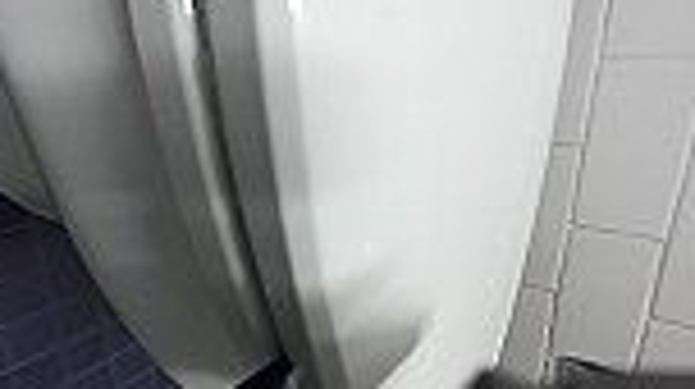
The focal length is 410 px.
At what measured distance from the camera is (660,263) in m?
0.392

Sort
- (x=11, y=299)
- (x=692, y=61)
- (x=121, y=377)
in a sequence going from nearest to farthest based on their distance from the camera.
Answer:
(x=692, y=61)
(x=11, y=299)
(x=121, y=377)

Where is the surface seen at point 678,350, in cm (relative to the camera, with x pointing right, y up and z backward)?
(32.5, -15.2, -39.3)

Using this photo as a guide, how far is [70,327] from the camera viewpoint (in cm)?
47.8

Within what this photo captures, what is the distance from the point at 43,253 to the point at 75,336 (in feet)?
0.368

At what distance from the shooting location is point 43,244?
1.463 ft

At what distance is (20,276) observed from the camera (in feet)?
1.413

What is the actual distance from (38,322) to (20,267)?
2.69 inches

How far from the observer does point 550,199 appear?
43.6 centimetres

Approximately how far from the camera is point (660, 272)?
0.393m

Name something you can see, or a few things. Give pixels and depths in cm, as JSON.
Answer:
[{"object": "floor", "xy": [38, 331], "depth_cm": 45.0}]

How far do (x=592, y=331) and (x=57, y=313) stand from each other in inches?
23.58

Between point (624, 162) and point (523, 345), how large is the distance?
9.09 inches

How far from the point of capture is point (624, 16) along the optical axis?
1.233 feet

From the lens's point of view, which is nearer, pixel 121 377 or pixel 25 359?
pixel 25 359

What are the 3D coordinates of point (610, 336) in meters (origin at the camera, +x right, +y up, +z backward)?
(0.276, -0.149, -0.422)

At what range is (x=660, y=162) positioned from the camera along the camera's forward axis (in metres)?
0.378

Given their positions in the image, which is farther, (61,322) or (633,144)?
(61,322)
